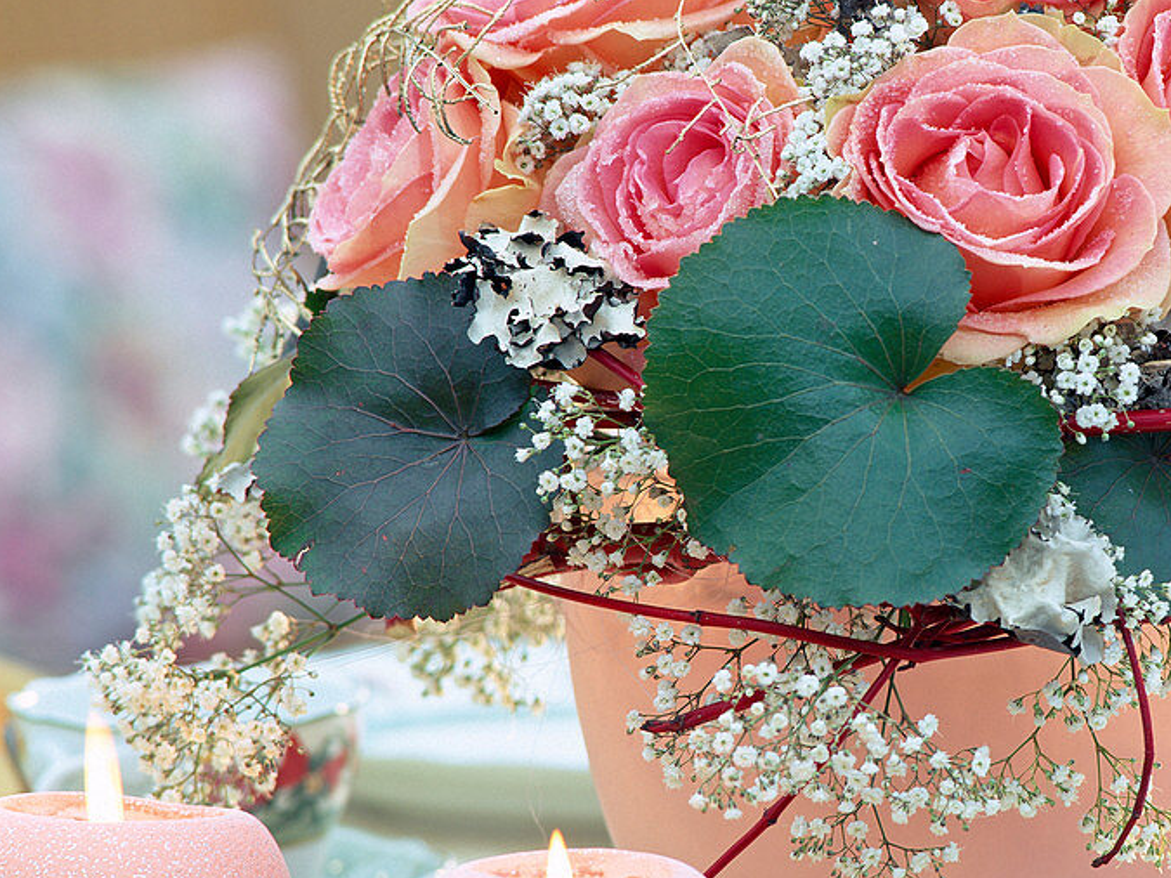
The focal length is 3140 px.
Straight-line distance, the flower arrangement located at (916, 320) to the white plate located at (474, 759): 38 centimetres.
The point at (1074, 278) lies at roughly 56 centimetres from the camera.
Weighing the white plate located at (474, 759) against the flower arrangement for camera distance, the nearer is the flower arrangement.
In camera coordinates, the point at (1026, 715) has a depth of 60 centimetres.
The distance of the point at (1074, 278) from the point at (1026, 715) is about 9 centimetres.
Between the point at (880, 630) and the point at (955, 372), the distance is 5 centimetres.
